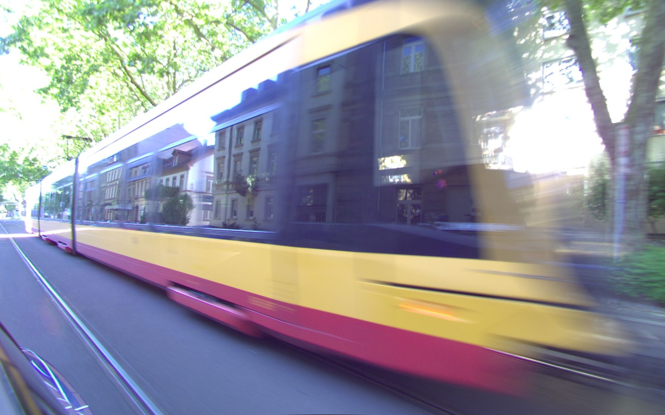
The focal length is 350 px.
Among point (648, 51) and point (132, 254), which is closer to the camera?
point (648, 51)

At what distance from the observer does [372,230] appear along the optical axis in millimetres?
2415

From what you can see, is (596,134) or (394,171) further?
(394,171)

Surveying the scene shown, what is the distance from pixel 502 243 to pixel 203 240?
3.34 metres

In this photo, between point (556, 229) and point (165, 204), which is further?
point (165, 204)

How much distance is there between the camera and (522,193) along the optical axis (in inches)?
76.3

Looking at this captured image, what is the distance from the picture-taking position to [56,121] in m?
31.7

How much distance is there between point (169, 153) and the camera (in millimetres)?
5176

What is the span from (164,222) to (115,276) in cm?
337

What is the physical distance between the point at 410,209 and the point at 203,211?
10.3ft

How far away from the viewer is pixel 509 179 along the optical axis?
1.95 meters

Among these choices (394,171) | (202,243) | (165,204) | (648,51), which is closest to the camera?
(648,51)

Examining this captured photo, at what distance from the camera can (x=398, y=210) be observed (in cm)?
229

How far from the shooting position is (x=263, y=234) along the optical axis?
325 cm

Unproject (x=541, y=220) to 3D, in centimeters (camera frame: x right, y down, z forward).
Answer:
(114, 7, 184)

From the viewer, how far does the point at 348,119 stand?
100 inches

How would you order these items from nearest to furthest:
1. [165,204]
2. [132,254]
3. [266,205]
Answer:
1. [165,204]
2. [132,254]
3. [266,205]

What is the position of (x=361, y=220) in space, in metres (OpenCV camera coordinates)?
(0.25, 0.10, 2.50)

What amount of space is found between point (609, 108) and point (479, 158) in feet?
2.19

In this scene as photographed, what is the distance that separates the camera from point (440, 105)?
2.08 m

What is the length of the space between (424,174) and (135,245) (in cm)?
564

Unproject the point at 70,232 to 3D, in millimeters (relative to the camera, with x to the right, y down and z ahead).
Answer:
(-8203, 824, 11017)

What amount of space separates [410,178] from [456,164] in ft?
1.05
